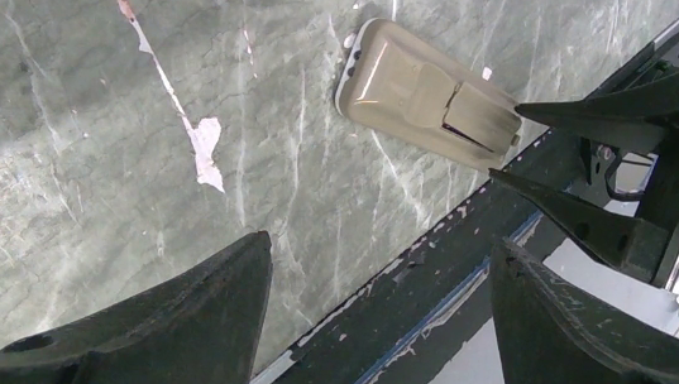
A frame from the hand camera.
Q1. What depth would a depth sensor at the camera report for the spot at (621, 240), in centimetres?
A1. 20.7

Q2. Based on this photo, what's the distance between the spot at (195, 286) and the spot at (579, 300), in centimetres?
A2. 7.1

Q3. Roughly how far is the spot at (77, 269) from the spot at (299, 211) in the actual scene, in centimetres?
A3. 9.7

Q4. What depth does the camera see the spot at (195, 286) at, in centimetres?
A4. 10.6

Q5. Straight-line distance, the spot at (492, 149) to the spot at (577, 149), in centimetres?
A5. 15.6

